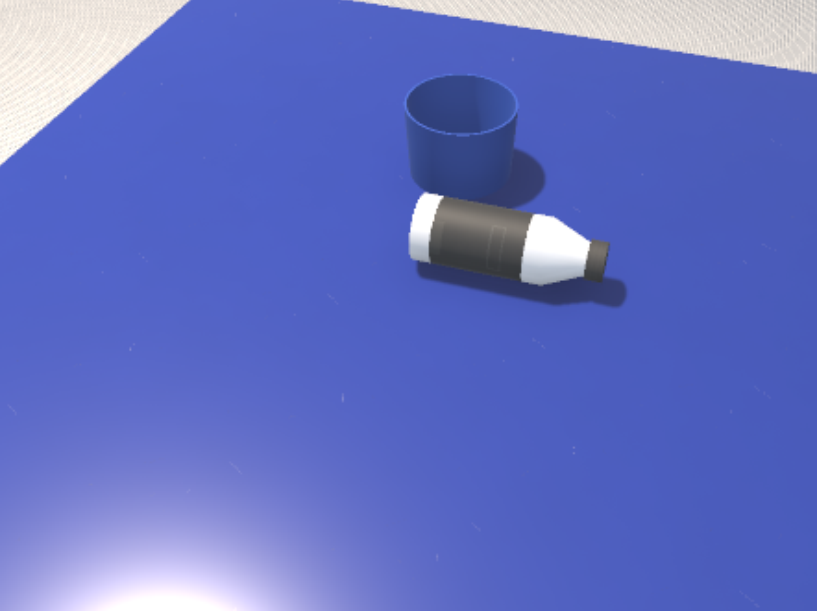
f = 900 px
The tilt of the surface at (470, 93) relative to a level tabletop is 88°.
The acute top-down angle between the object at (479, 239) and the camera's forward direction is 70°.
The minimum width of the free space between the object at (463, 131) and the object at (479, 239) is 42 millimetres.
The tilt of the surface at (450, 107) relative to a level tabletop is 87°.
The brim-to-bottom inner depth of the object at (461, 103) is 59 millimetres.
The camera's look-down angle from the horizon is 45°.
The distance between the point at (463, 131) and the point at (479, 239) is 185 millimetres.
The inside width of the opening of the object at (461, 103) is 88 millimetres.
